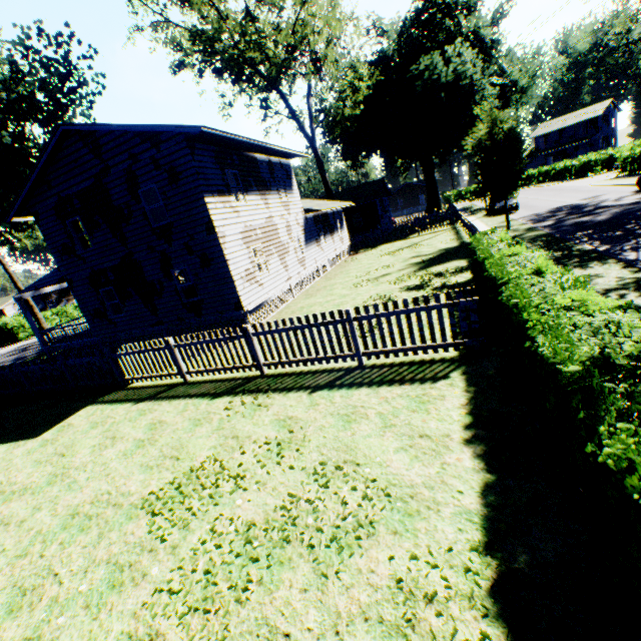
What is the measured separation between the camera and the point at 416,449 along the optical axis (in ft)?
17.4

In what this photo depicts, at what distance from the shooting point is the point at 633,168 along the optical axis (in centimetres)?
3061

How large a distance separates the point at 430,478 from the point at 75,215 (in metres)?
18.4

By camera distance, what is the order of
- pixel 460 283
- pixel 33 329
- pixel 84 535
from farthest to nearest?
pixel 33 329, pixel 460 283, pixel 84 535

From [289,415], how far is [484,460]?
4.03m

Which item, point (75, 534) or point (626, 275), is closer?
point (75, 534)

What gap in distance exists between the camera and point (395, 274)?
17.9 m

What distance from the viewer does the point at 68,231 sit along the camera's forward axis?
15727 millimetres

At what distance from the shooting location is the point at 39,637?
4027mm

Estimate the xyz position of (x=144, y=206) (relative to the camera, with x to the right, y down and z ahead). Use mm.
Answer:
(-7571, -4896, 13805)

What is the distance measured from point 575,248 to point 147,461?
16.5 metres

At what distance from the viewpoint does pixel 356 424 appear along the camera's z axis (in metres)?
6.35

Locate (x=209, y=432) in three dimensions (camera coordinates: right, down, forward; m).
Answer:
(-2.60, 2.63, 7.54)

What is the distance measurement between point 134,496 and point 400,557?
5062 mm

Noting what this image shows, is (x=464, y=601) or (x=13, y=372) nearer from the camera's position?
(x=464, y=601)

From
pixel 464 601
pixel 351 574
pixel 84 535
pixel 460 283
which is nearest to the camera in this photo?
pixel 464 601

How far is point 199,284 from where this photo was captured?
14.4 meters

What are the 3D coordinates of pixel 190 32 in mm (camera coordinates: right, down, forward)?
(-10465, -23233, 25859)

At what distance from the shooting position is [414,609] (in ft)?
10.7

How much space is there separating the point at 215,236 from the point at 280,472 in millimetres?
10444

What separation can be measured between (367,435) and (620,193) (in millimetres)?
29064

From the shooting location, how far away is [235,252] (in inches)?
557

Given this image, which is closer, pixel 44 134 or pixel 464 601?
pixel 464 601
